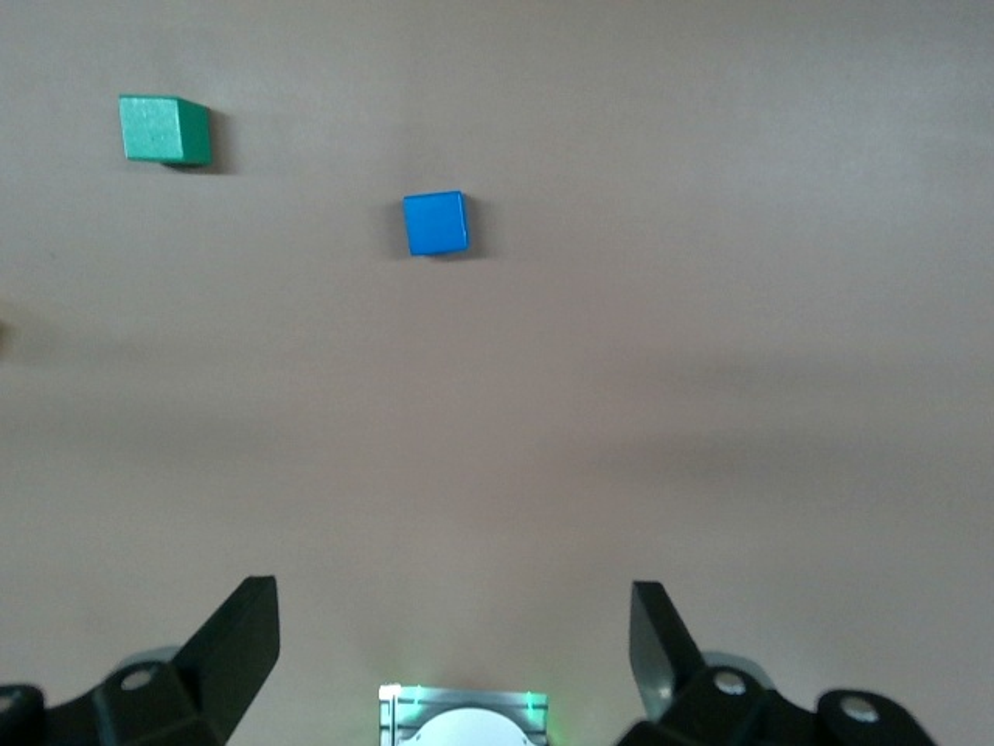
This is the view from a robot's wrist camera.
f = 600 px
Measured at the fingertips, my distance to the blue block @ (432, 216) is 0.401 meters.
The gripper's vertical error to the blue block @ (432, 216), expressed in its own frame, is 0.153 meters up.
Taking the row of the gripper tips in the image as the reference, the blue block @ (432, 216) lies above it.
